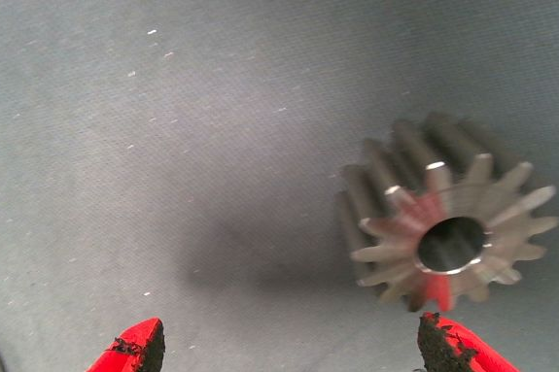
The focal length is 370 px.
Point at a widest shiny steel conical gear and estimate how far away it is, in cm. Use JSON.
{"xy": [436, 214], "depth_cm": 7.6}
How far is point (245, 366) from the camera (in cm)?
14.6
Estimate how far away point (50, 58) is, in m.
0.082
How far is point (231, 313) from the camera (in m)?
0.128
